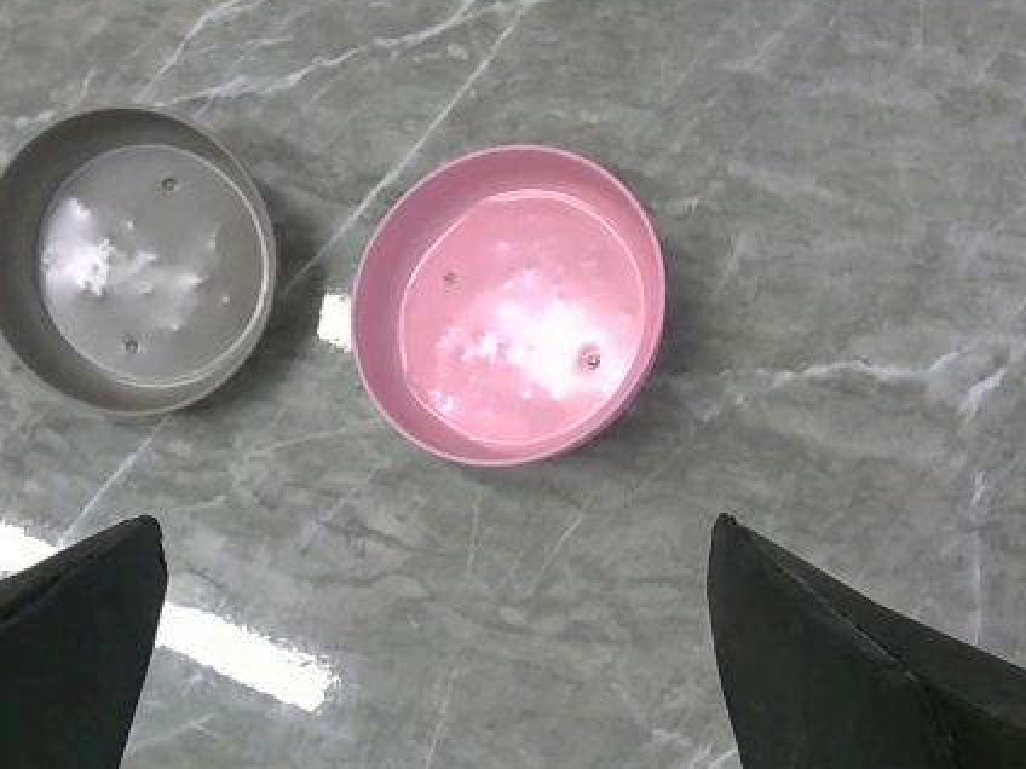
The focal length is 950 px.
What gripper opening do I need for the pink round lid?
11.0 centimetres
